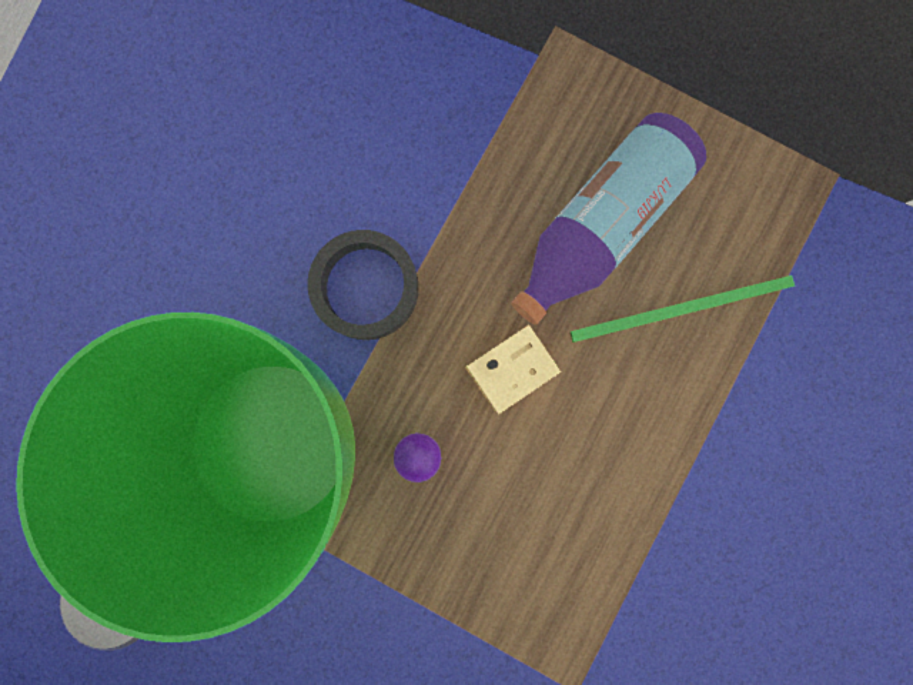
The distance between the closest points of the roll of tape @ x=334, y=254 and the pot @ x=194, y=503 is 3.8 cm.
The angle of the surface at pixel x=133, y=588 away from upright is 4°.
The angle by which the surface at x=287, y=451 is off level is 0°.
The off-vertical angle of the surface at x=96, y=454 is 7°.
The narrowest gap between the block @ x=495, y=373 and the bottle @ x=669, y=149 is 0.4 cm.
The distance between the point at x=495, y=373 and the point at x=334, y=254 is 18.4 cm.
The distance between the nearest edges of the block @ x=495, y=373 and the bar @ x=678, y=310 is 3.1 cm.
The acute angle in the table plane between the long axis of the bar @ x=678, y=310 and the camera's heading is 72°.
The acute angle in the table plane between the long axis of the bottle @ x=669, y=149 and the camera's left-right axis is 49°.
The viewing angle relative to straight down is 4°.
